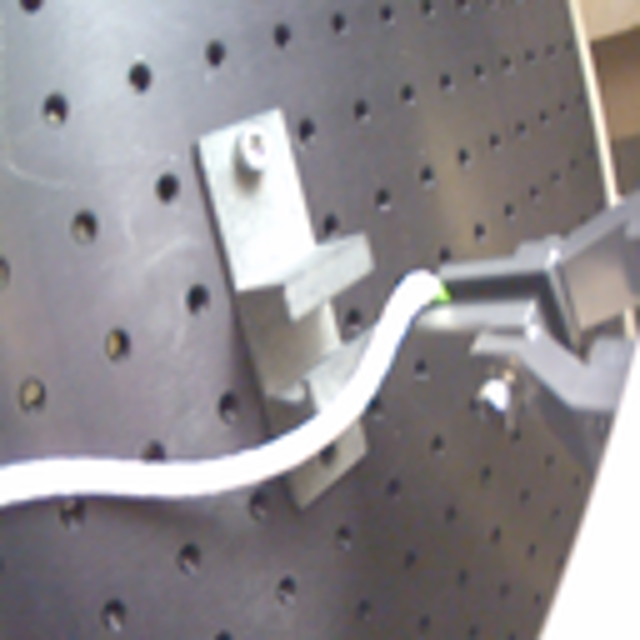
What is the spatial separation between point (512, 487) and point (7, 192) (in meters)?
0.219

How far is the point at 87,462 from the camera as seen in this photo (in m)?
0.119

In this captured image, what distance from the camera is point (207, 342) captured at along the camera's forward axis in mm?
145

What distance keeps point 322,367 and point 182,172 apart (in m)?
0.056

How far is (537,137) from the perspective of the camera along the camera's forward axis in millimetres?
245

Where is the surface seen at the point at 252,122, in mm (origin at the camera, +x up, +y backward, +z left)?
(45, -149, 21)

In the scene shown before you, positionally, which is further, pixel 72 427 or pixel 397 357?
pixel 397 357

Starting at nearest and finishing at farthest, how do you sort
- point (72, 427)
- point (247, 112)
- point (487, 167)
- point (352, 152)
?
point (72, 427)
point (247, 112)
point (352, 152)
point (487, 167)

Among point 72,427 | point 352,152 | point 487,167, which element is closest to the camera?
point 72,427

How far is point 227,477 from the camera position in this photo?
0.131 m

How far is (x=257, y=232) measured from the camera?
0.151 m

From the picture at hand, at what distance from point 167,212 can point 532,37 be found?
0.207m

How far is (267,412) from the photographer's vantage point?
15.3cm

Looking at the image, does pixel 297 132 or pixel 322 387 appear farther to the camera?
pixel 297 132

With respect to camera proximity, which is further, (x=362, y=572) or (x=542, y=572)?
(x=542, y=572)

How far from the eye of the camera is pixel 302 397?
14.1cm

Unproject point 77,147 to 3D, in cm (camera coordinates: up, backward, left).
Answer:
(3.4, -12.2, 6.4)

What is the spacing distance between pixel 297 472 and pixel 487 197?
0.408 ft

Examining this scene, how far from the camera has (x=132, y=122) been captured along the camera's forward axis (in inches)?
5.16

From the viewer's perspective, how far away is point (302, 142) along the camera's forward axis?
0.176m

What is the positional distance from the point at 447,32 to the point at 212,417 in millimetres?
152

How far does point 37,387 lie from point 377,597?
127 millimetres

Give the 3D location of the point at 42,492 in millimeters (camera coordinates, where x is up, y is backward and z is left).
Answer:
(-30, -111, 67)
